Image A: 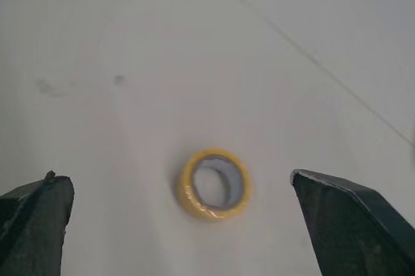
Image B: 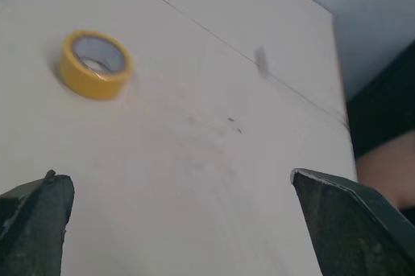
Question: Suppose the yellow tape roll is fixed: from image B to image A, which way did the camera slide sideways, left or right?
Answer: left

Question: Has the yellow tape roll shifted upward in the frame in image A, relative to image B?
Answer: no

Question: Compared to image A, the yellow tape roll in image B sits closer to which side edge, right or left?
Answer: left

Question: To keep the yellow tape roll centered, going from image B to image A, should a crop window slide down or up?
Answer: down

